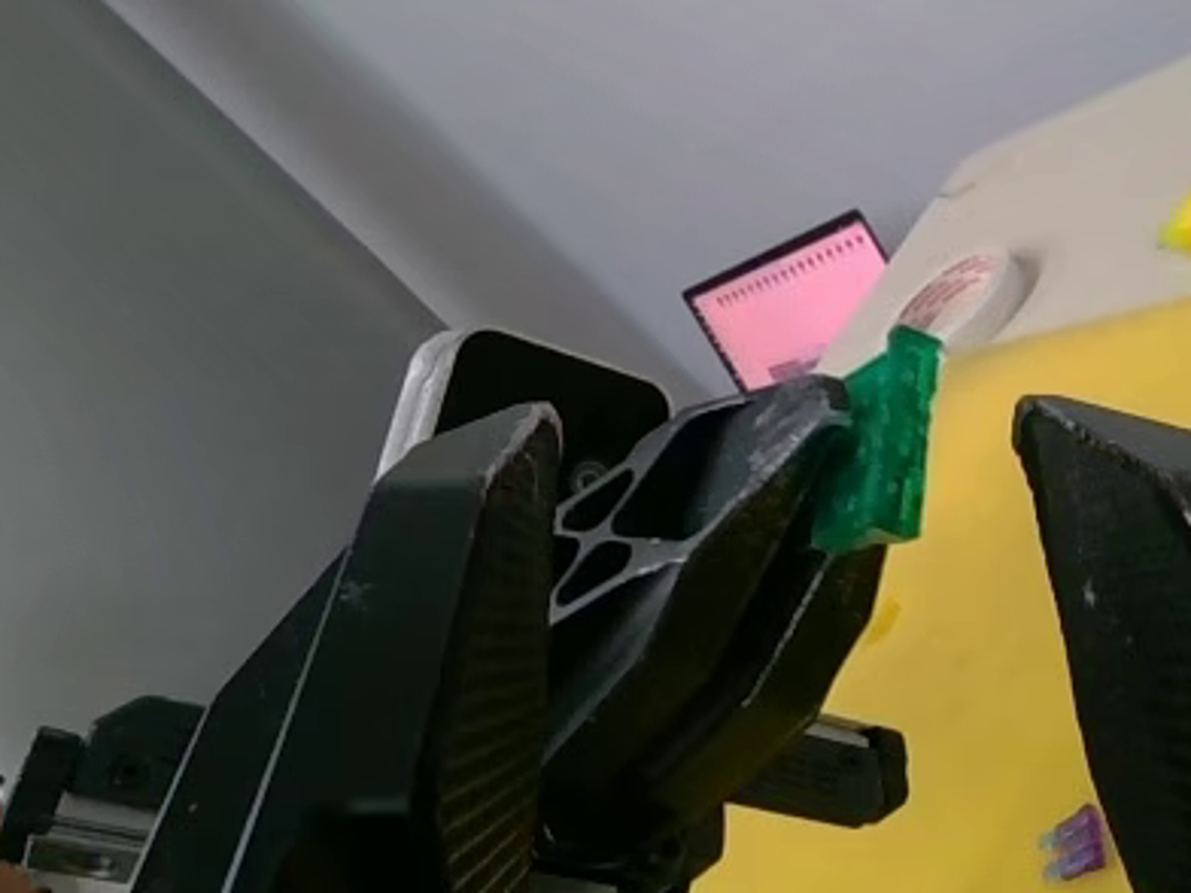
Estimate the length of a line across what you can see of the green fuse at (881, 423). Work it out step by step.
Actual size ≈ 1.8 cm
Edge pixels: (865, 544), (895, 330)
Apparent size = sqrt((895 - 865)^2 + (544 - 330)^2) = 216 px
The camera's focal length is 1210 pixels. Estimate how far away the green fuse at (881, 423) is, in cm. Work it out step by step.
Depth = focal length * actual size / apparent size = 1210 * 1.8 / 216 = 10.1 cm
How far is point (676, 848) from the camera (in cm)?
13.3
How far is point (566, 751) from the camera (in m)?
0.118
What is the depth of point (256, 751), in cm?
6.2
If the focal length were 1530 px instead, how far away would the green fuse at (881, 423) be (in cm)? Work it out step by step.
Depth = focal length * actual size / apparent size = 1530 * 1.8 / 216 = 12.8 cm
